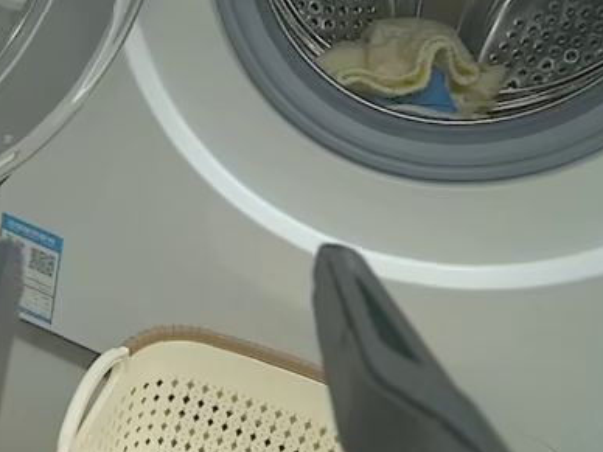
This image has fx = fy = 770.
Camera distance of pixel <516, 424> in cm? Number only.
62.3
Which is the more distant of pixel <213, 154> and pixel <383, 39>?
pixel <383, 39>
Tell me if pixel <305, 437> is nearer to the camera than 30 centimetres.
No
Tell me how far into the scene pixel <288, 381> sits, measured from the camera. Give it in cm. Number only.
61.9
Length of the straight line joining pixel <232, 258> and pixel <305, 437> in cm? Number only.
15.4
